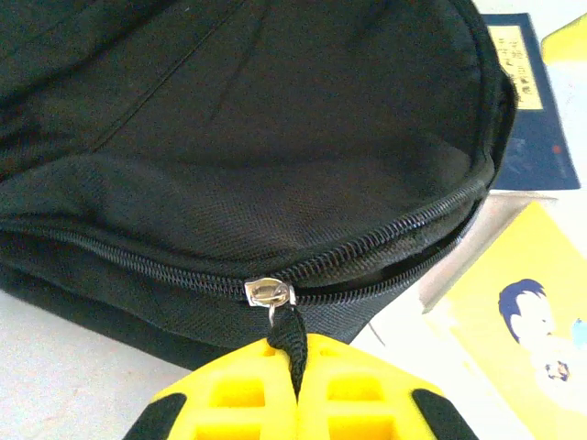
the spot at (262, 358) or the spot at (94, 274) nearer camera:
the spot at (262, 358)
